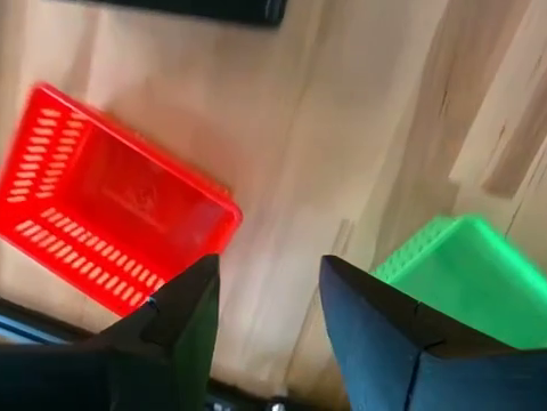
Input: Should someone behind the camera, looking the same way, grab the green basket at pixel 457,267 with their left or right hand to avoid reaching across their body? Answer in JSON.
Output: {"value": "right"}
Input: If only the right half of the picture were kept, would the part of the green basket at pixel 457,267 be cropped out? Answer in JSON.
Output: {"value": "no"}
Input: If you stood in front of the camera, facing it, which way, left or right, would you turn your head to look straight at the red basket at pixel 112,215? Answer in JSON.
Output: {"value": "right"}
